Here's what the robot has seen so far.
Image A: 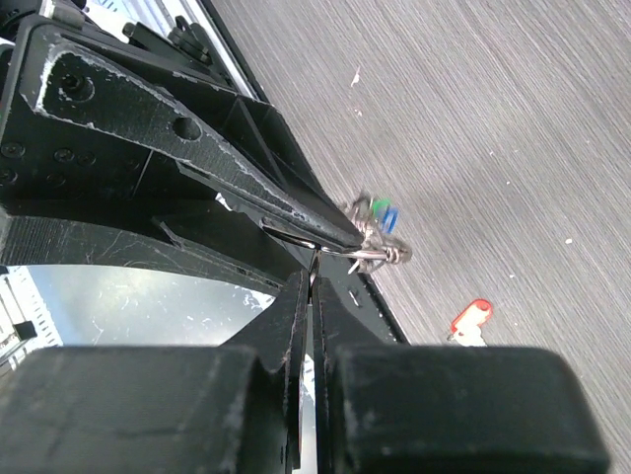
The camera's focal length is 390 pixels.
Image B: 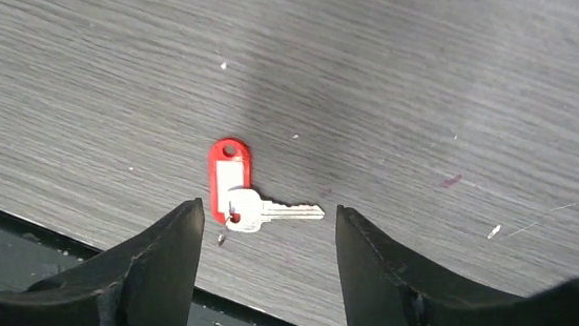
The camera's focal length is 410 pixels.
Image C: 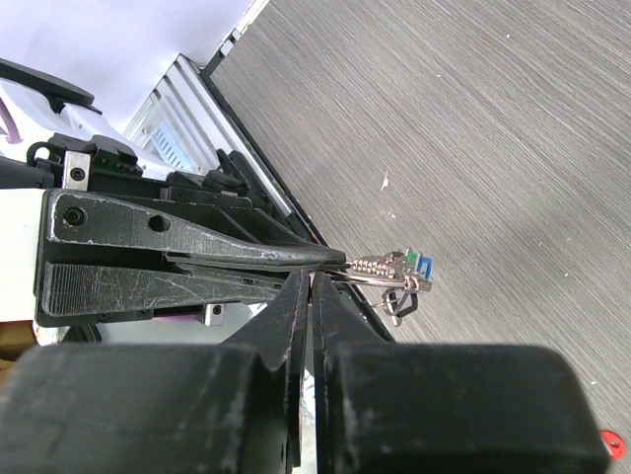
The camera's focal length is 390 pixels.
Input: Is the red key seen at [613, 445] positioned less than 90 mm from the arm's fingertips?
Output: no
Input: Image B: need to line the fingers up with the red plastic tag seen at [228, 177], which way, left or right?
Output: left
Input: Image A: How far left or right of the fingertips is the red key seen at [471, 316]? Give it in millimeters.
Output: right by 163 mm
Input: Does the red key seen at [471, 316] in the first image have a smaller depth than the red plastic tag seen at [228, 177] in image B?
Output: no
